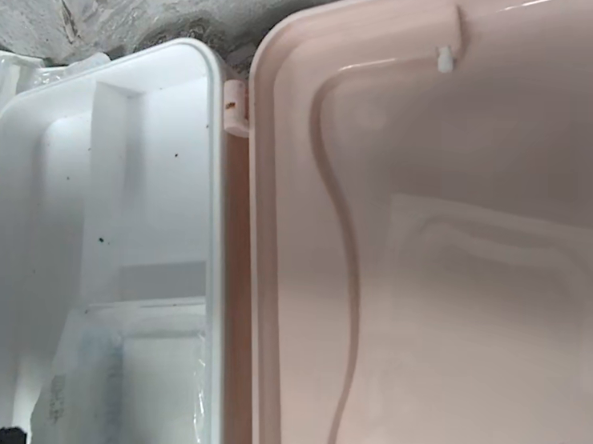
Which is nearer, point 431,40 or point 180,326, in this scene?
point 431,40

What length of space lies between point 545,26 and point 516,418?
0.14m

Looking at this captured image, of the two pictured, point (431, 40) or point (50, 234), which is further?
point (50, 234)

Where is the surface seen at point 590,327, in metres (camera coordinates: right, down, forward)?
(0.102, 0.034, 0.191)

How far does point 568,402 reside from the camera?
190mm

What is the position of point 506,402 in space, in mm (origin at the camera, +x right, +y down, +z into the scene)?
(74, 59, 196)

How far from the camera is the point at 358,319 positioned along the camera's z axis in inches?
8.51

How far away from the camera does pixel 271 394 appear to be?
21.4 cm

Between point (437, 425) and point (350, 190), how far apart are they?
0.291ft

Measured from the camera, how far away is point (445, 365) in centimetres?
20.4

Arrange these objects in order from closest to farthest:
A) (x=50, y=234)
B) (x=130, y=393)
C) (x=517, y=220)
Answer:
1. (x=517, y=220)
2. (x=130, y=393)
3. (x=50, y=234)

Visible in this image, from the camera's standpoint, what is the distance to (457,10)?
21.3cm

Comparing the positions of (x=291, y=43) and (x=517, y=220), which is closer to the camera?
(x=517, y=220)

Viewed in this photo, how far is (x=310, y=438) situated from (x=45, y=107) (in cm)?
22.6

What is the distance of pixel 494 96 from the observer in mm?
210

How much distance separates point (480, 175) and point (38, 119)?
9.75 inches

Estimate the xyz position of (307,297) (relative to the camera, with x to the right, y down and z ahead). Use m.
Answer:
(0.004, 0.028, 0.221)

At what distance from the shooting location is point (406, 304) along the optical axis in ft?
0.70

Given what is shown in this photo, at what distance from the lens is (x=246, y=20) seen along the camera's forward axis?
1.275ft

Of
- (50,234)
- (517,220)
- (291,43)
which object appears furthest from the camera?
(50,234)

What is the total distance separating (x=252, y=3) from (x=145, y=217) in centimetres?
19.7

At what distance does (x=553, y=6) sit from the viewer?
0.20m

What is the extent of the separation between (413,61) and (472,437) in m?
0.14
